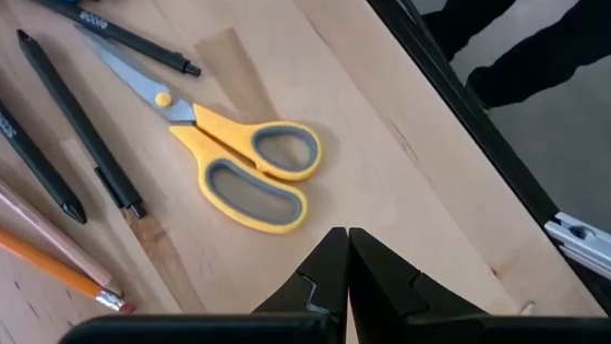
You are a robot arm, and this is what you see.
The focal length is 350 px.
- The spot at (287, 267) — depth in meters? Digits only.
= 0.220
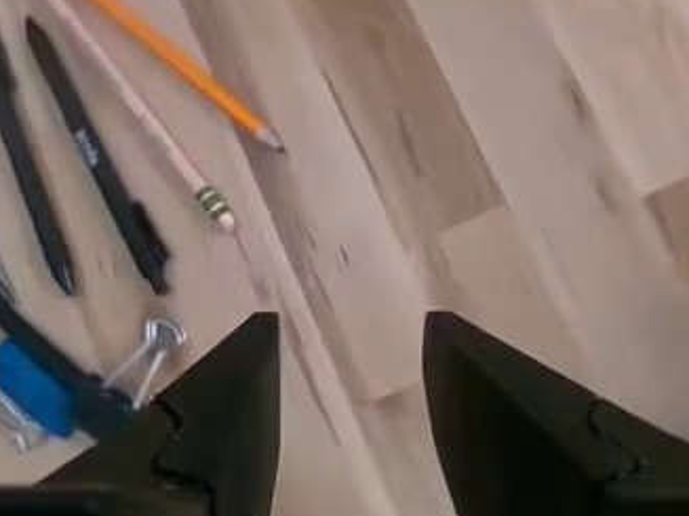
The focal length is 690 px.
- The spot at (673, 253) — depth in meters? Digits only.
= 0.260
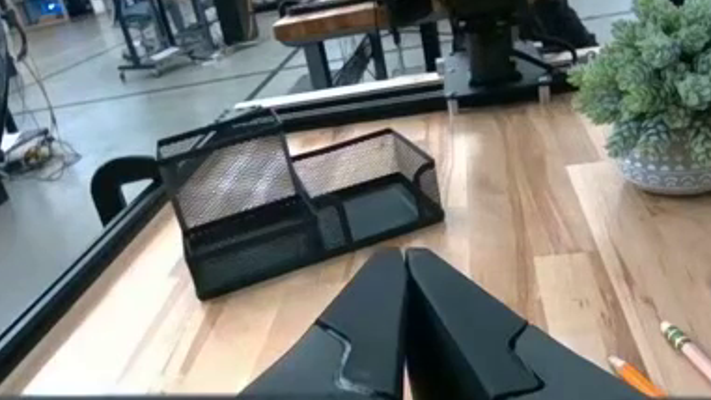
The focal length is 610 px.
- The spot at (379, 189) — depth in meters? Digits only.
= 0.559
